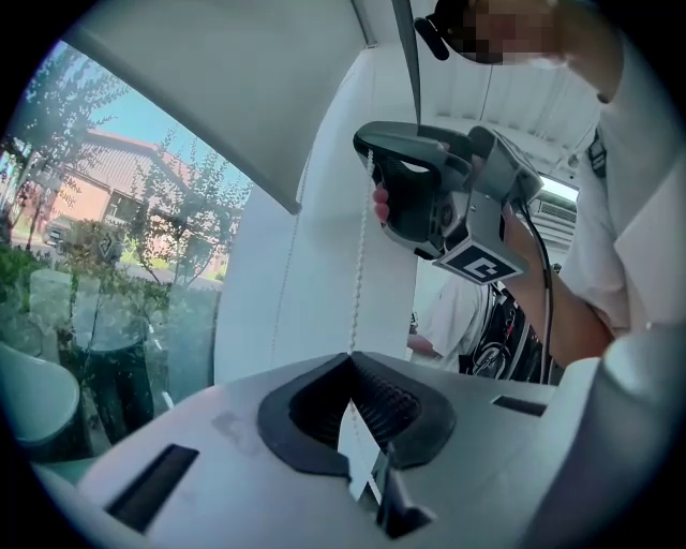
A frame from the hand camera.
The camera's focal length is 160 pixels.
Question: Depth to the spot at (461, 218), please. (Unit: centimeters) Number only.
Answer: 10.4

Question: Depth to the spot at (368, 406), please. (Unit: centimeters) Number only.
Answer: 8.0

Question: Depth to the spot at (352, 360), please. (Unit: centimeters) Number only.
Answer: 9.3

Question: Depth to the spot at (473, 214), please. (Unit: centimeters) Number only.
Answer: 9.8

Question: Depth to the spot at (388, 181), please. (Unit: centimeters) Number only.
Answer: 14.3

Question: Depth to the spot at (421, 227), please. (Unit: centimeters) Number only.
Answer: 13.9

